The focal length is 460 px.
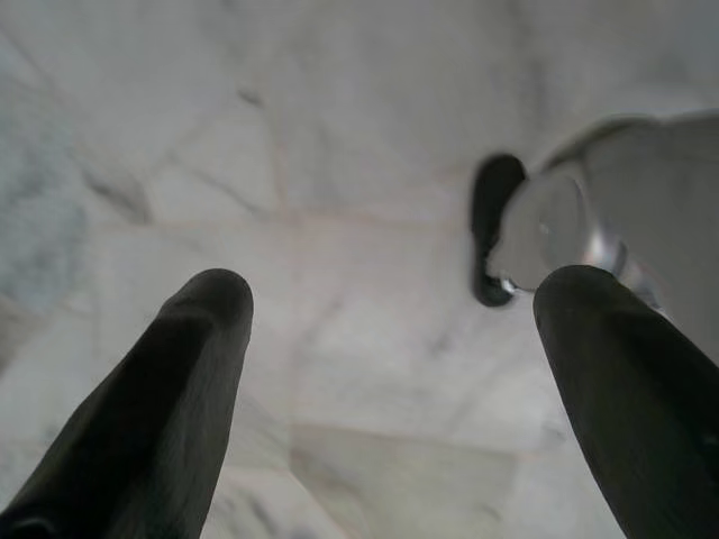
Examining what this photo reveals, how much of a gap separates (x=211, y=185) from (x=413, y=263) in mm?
279

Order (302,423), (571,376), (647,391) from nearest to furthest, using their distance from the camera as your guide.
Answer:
(647,391) < (571,376) < (302,423)

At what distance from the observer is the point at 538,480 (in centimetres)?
61.7

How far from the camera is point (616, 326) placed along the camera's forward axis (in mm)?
76

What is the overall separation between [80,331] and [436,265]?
1.663ft

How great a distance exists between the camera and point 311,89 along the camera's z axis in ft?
1.82

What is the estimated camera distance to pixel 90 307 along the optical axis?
637 millimetres

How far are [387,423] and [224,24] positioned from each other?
1.811ft

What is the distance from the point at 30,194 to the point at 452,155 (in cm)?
56.5

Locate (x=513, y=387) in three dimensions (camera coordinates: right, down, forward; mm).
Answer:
(204, 164, 602)

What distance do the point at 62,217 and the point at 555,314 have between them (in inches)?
27.36

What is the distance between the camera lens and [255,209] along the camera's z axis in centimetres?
59.0

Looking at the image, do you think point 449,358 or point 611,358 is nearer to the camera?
point 611,358

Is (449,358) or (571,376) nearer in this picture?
(571,376)

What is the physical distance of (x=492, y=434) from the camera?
613 mm

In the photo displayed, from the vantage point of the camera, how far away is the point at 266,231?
1.950 feet

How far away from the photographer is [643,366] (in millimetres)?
68

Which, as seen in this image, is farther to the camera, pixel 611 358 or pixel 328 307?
pixel 328 307

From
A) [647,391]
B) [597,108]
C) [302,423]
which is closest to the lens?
[647,391]

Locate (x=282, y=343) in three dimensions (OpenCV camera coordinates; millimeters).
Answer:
(-105, 107, 621)

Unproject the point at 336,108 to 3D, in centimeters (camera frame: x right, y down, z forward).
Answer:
(-2.8, -19.0, 55.8)

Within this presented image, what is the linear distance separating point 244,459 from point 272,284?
0.26 meters

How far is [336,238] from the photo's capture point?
0.59m
